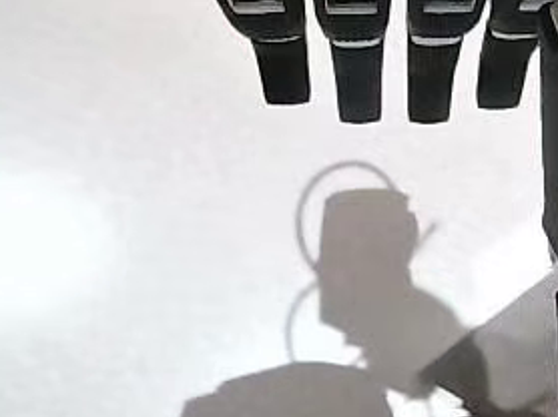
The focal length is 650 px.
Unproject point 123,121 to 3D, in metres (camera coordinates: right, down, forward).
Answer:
(-0.145, -0.085, 0.658)

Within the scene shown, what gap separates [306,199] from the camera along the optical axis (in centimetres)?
62.4

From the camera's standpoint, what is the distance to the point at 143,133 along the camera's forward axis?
25.75 inches

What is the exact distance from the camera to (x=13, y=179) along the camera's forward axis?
65.6 centimetres

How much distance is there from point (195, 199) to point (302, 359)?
0.18m

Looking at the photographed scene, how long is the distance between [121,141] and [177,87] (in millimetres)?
73

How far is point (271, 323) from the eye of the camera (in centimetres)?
60.5

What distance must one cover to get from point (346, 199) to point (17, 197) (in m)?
0.30

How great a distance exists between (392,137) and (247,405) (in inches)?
10.85

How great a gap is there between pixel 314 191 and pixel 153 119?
6.70 inches

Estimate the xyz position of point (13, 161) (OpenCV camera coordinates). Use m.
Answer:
(-0.240, -0.046, 0.660)

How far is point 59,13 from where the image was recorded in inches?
27.11

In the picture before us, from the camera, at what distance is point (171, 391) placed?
60.2cm

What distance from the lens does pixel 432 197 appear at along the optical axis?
60.9 cm

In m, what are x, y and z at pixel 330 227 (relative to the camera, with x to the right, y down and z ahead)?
(0.049, 0.017, 0.616)

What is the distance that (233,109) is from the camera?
64.9 centimetres

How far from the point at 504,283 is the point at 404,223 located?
109 millimetres

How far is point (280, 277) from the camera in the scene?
61.3 centimetres
